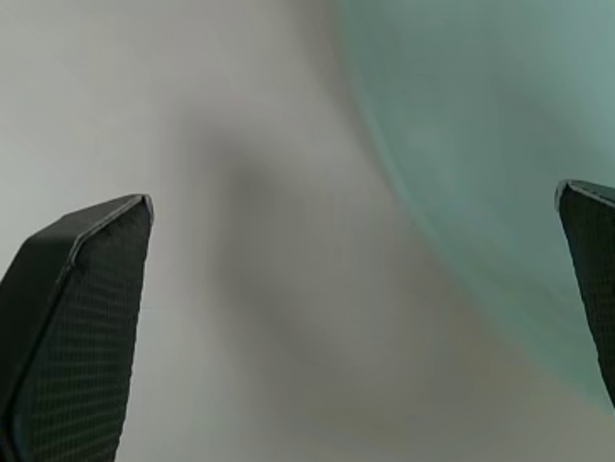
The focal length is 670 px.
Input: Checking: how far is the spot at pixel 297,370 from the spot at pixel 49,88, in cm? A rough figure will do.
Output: 8
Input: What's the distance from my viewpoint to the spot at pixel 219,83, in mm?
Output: 155
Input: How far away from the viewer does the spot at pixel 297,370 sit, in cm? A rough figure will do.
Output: 15
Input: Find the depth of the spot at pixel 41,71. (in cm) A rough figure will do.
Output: 15
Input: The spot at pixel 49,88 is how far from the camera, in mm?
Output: 149
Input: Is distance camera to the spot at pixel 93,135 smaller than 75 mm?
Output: no
